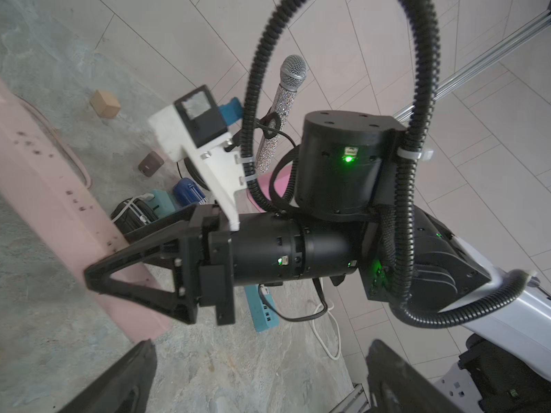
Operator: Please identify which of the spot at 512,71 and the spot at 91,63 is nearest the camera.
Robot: spot at 91,63
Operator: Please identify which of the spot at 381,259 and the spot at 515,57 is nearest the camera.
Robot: spot at 381,259
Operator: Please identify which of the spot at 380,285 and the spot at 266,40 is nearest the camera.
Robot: spot at 266,40
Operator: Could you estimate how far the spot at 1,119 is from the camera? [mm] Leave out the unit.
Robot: 120
